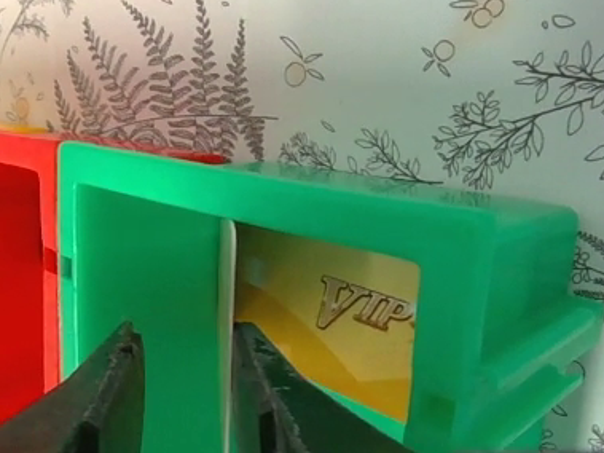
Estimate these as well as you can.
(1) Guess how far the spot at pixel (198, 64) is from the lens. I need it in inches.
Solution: 10.1
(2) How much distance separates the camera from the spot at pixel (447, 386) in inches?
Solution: 4.7
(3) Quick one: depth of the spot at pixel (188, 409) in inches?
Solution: 9.0
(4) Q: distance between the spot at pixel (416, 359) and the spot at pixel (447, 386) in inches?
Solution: 0.3
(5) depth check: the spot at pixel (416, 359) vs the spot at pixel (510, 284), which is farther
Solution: spot at pixel (510, 284)
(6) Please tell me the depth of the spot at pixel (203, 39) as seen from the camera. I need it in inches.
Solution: 10.0
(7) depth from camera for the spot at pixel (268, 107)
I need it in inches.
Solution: 9.4
